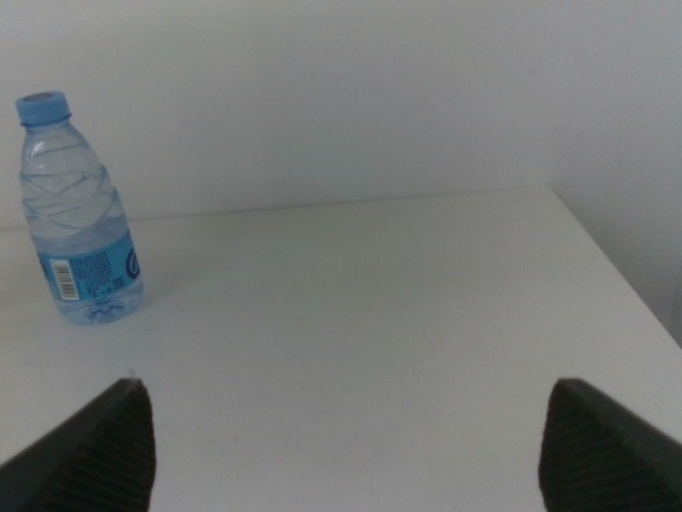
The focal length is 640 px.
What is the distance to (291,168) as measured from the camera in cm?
62.2

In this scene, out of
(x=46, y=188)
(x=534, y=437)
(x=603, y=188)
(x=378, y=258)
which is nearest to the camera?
(x=534, y=437)

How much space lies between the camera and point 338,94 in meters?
0.59

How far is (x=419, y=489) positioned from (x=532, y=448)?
65 millimetres

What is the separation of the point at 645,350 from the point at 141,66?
18.08 inches

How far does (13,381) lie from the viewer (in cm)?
41.4

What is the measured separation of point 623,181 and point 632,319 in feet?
0.83

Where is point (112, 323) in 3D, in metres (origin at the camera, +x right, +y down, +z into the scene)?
(-0.170, 0.050, 0.471)

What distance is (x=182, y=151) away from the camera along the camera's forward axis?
608 mm

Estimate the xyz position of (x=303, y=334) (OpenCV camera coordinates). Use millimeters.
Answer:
(-26, 55, 442)

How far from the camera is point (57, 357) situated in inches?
17.12

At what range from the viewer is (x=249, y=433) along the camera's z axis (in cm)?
35.7

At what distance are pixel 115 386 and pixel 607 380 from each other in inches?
13.26

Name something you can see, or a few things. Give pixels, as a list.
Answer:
- water bottle (81, 214)

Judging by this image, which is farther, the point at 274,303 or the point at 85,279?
the point at 274,303

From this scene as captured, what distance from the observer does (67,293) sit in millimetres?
452

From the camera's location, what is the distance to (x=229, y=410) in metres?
0.38

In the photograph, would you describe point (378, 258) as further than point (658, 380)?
Yes
